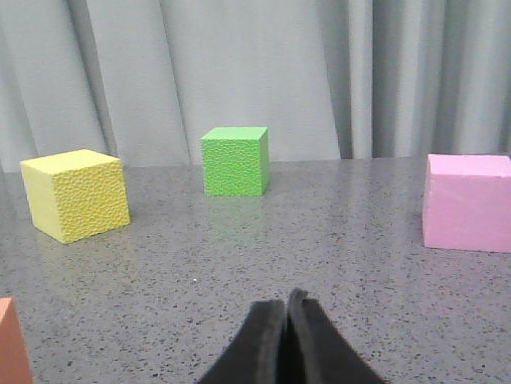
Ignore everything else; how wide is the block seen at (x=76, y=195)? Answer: About 3.3 inches
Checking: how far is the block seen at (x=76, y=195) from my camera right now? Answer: About 15.8 inches
